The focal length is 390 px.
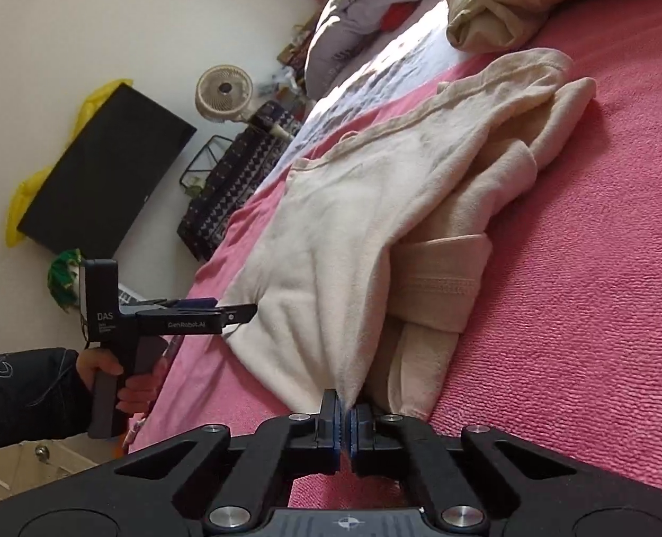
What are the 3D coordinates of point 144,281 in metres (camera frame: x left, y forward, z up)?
(0.889, 1.743, -0.044)

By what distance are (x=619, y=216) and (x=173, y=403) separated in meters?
0.50

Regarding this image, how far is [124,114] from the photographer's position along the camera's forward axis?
165.2 centimetres

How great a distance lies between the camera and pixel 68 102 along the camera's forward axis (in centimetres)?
157.2

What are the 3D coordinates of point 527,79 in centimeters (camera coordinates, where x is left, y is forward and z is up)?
(-10.5, 18.0, 10.6)

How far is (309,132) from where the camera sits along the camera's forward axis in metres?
0.86

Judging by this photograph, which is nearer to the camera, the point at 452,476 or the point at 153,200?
the point at 452,476

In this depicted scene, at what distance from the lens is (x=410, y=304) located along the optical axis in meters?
0.14

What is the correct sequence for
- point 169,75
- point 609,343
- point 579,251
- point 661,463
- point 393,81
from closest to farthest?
point 661,463
point 609,343
point 579,251
point 393,81
point 169,75

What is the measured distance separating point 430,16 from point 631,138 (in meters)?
0.63

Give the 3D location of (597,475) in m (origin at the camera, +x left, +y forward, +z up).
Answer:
(-0.050, 0.055, -0.038)

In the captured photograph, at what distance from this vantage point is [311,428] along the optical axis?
9.7 centimetres

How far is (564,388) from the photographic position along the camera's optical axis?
9.2 centimetres

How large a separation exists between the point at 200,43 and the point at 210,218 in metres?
1.14

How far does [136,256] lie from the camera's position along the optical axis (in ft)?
5.68

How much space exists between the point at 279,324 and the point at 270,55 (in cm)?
236.0

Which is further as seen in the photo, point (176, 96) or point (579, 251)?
point (176, 96)

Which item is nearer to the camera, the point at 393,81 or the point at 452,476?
the point at 452,476

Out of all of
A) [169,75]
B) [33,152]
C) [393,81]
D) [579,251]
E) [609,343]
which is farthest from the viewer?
[169,75]

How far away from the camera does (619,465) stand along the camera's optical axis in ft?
0.21

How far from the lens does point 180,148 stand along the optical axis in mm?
1806

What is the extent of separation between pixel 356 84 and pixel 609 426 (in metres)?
0.74

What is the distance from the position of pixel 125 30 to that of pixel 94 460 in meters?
2.25
